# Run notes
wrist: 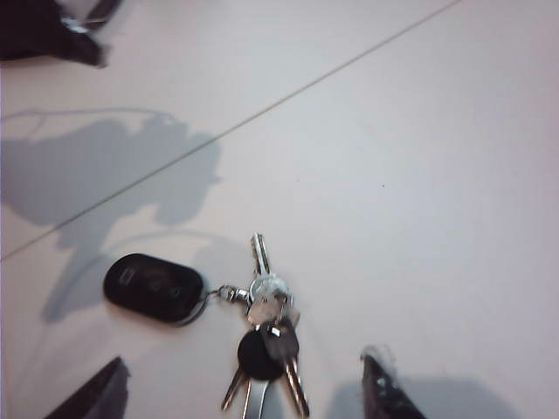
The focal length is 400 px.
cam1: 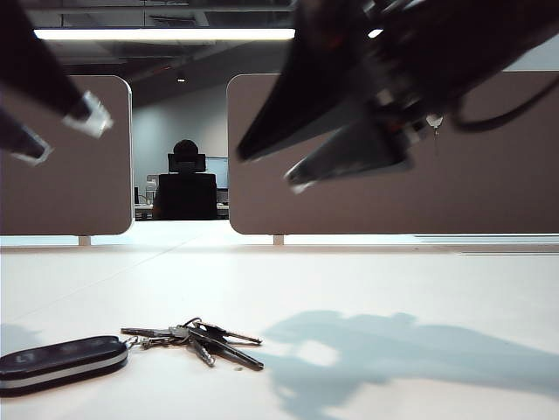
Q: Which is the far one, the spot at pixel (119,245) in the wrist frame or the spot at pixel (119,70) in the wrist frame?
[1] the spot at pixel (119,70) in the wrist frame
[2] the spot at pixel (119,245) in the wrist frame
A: [1]
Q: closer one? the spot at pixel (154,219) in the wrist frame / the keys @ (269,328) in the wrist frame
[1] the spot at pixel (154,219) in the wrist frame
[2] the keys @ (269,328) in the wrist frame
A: [2]
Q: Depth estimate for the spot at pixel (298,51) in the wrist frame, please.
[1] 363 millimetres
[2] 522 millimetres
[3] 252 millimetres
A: [1]
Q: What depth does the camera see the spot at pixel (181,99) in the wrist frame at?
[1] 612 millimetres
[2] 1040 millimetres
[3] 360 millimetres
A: [3]
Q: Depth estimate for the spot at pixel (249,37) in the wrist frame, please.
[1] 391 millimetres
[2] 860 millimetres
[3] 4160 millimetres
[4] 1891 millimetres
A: [1]
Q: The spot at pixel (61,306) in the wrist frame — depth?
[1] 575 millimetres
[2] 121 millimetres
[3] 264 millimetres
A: [3]
